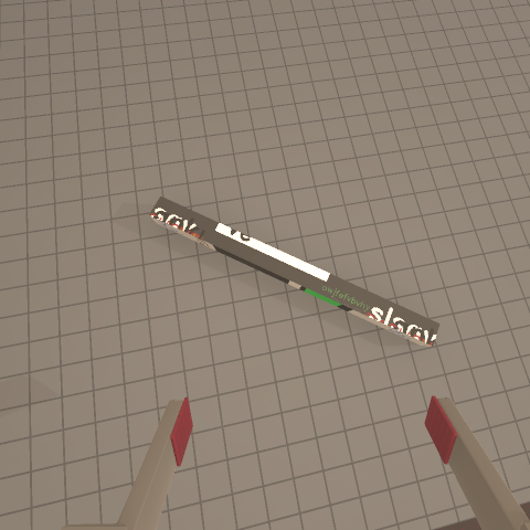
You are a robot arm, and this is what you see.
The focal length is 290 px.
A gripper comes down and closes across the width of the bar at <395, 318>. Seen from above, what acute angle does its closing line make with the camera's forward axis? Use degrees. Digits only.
25
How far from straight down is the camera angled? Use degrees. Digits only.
13
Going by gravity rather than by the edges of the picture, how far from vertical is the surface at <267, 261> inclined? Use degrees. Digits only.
89
